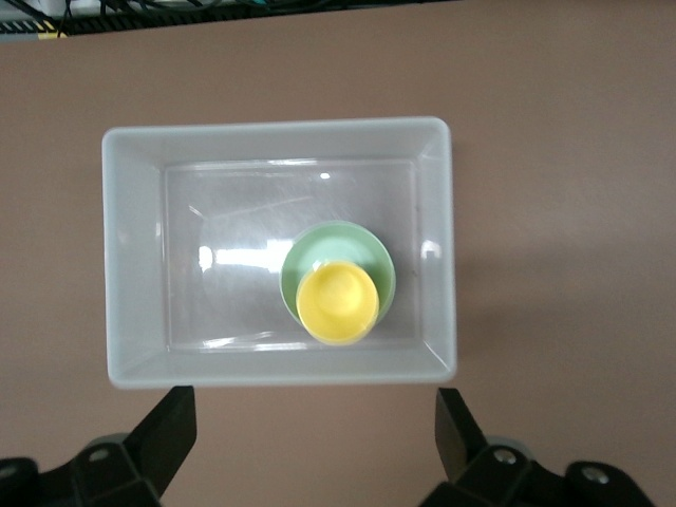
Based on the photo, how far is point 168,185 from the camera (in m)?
0.477

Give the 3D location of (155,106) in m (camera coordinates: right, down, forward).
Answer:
(-0.218, -0.179, 0.478)

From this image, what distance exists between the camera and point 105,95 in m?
0.479

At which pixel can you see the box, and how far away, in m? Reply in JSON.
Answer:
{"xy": [280, 131], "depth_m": 0.388}

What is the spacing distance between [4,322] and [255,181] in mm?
339

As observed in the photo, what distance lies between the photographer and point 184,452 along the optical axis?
0.142 metres

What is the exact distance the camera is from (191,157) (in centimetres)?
46.1

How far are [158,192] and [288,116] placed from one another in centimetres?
17.5

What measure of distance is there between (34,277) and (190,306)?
0.189m

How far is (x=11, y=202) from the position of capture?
0.479 metres

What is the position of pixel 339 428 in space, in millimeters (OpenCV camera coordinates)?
(-2, 198, 475)

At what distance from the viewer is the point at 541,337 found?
472 millimetres

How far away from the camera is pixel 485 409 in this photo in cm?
47.3

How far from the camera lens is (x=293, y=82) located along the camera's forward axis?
47.6 cm

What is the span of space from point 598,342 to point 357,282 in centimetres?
30.1
